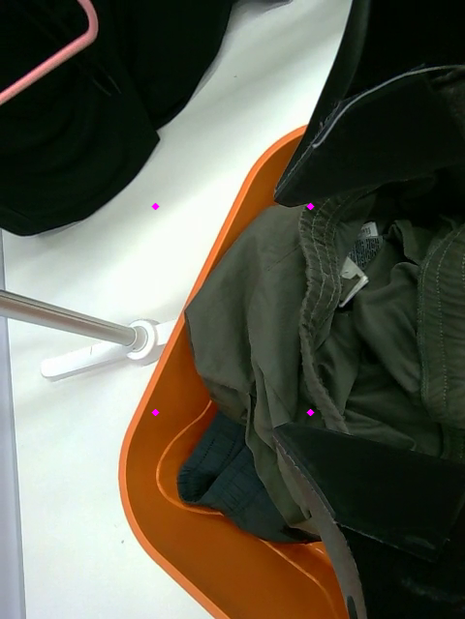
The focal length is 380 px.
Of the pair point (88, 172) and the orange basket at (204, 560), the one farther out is point (88, 172).
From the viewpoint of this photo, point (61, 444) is 56 centimeters away.
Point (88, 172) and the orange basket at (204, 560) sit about 51 centimeters from each other.
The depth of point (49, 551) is 53 centimeters.
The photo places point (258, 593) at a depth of 29 centimeters.
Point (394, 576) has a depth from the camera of 6 centimeters.
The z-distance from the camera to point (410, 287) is 28 centimeters.
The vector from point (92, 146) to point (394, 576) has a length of 59 centimeters.
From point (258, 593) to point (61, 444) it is 38 centimeters.
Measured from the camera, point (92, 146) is 53 centimeters away.
